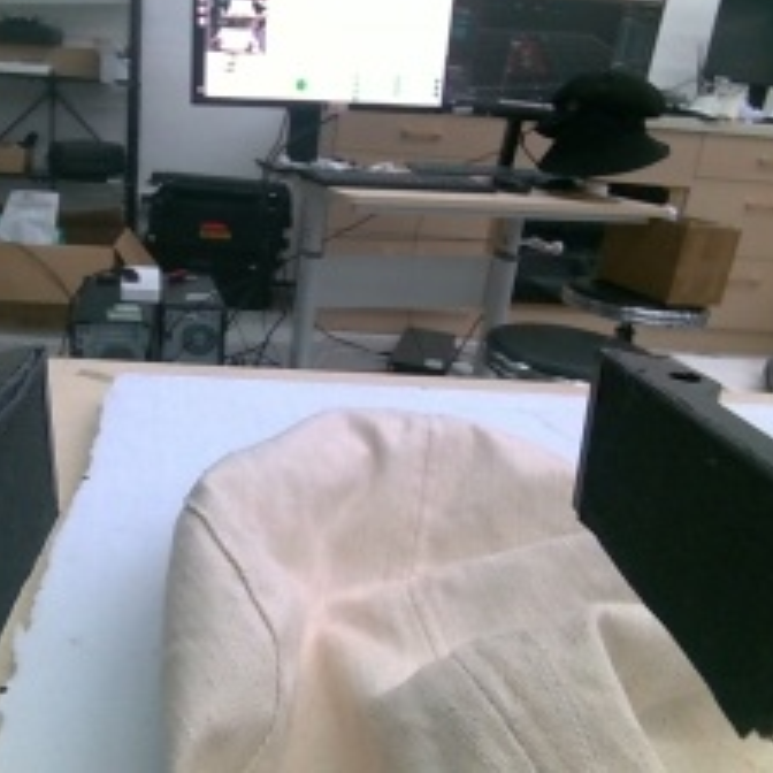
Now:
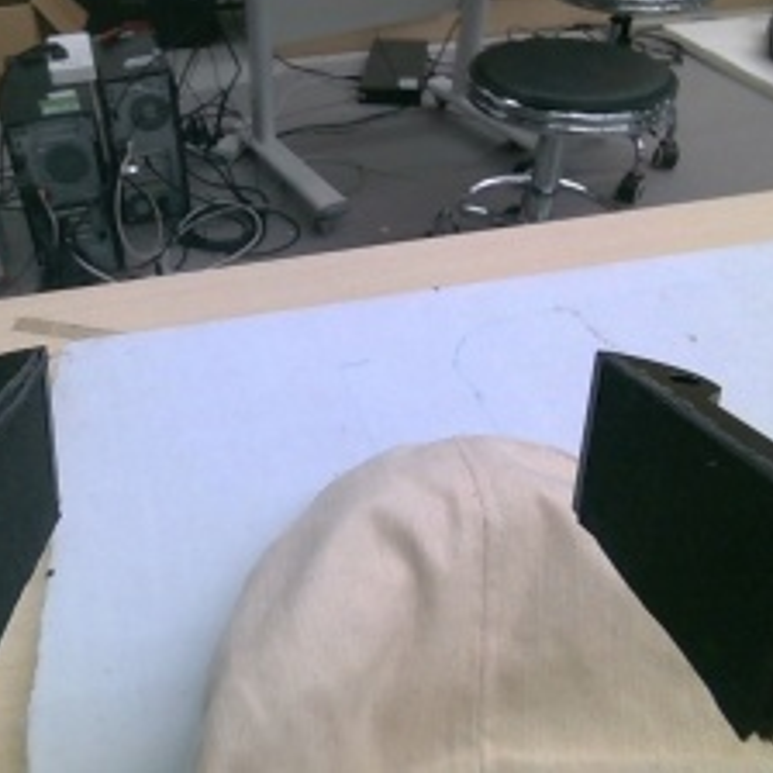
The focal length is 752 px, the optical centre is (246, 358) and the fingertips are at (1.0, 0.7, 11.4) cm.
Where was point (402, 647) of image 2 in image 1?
[356, 492]
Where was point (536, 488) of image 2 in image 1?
[472, 423]
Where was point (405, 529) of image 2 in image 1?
[369, 423]
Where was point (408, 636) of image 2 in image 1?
[363, 490]
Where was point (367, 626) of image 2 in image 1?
[327, 480]
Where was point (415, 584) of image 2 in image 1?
[372, 456]
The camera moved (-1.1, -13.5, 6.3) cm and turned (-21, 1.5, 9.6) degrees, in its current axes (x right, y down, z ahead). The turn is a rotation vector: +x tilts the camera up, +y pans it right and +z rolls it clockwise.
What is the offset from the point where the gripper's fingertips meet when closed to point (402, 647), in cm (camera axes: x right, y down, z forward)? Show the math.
Same point in image 1: (356, 492)
Lens distortion: small
Without the rotation = (356, 492) rotated by (21, -1.5, -9.6) degrees = (334, 196)
Shift in y = 196 - 647 = -451 px
Pixels from centre = 196 - 358 = -162 px
Depth = (focal length * move down - pixels from centre * move ahead) / shift = (752 * (-13.5) - (-162) * 6.3) / (-451) = (-10152 - (-1020.6)) / (-451) = -9131.4 / (-451) = 20.2 cm
Right of the camera = (x - centre x) * depth / focal length = (402 - 246) * 20.2 / 752 = 4.2 cm
Down from the camera = (y - centre y) * depth / focal length = (647 - 358) * 20.2 / 752 = 7.8 cm
From the fingertips = (right, down, depth) - fingertips = (4.2, 7.8, 20.2) - (1.0, 0.7, 11.4) = (3.2, 7.1, 8.8) cm
Is that point where the fingertips would close? no
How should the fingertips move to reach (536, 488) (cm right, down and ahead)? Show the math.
Same point in image 1: (472, 423)
Lens distortion: small
Without the rotation = (472, 423) rotated by (21, -1.5, -9.6) degrees = (444, 104)
Shift in y = 104 - 488 = -384 px
Pixels from centre = 104 - 358 = -254 px
Depth = (focal length * move down - pixels from centre * move ahead) / shift = (752 * (-13.5) - (-254) * 6.3) / (-384) = (-10152 - (-1600.2)) / (-384) = -8551.8 / (-384) = 22.3 cm
Right of the camera = (x - centre x) * depth / focal length = (536 - 246) * 22.3 / 752 = 8.6 cm
Down from the camera = (y - centre y) * depth / focal length = (488 - 358) * 22.3 / 752 = 3.9 cm
From the fingertips = (right, down, depth) - fingertips = (8.6, 3.9, 22.3) - (1.0, 0.7, 11.4) = (7.6, 3.2, 10.9) cm
Is that point where the fingertips would close? no
